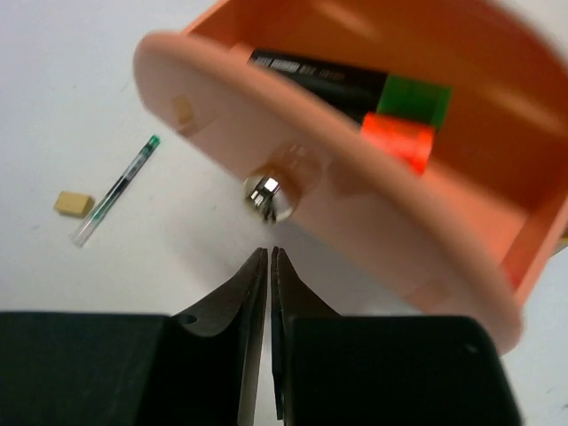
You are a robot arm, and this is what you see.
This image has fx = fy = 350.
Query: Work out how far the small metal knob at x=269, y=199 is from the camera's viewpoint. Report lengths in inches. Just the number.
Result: 5.2
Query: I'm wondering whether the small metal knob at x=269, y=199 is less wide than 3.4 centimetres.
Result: Yes.
